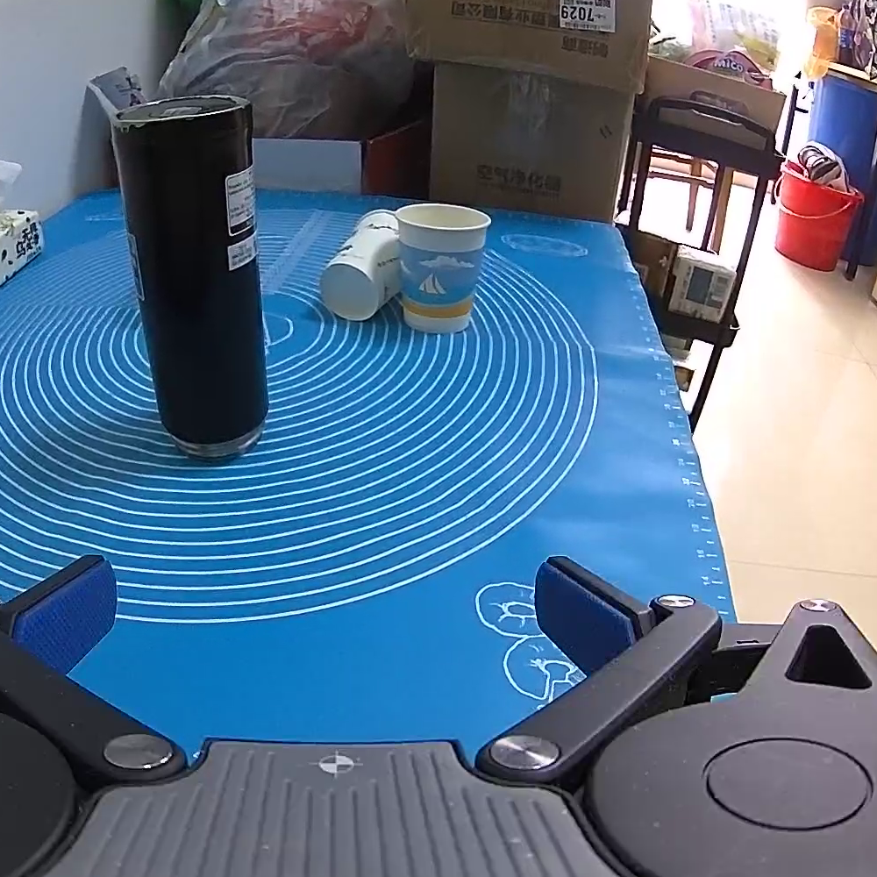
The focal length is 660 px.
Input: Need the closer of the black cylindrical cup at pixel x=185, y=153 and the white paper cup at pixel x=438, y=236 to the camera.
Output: black cylindrical cup
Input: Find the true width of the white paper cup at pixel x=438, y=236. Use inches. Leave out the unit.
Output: 2.3
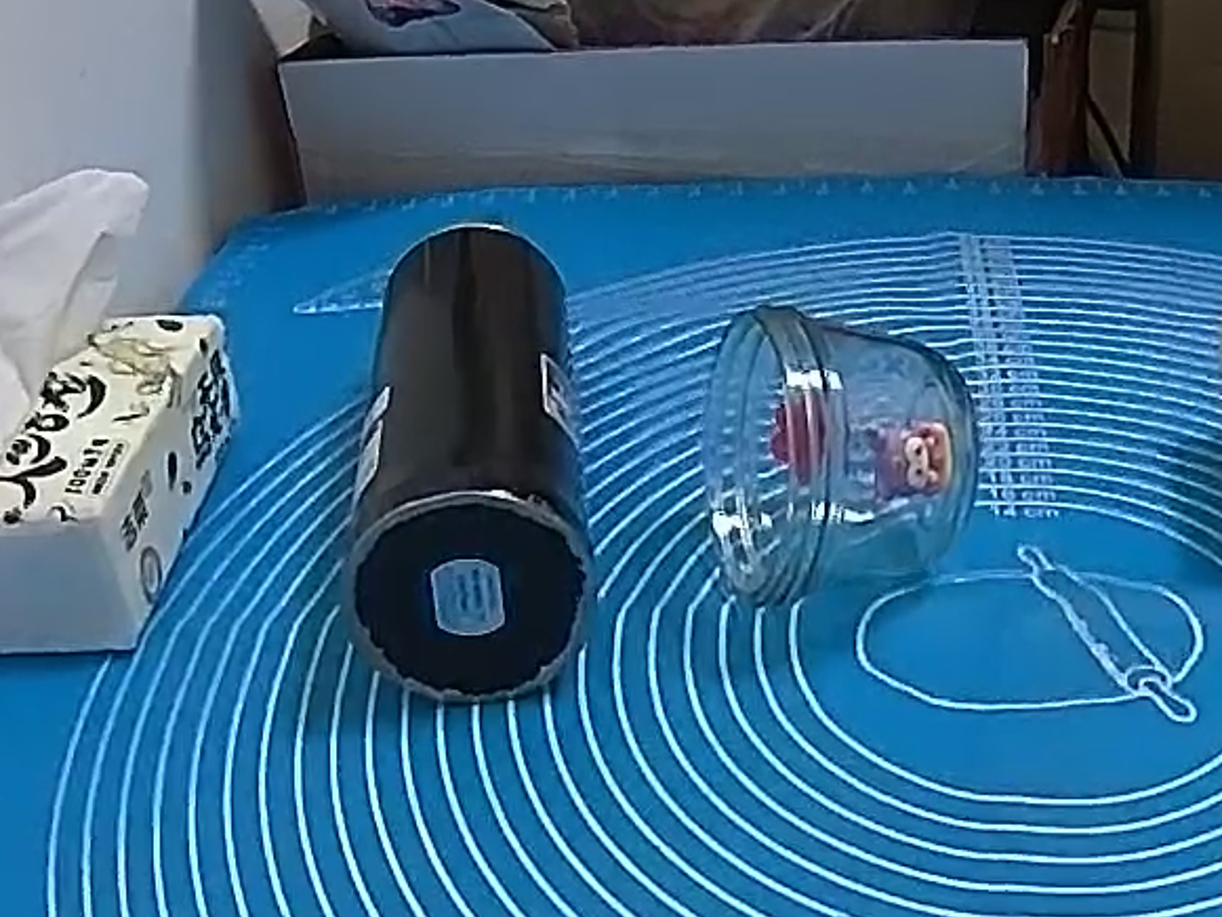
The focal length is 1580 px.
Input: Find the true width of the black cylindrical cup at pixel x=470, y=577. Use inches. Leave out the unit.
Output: 2.4
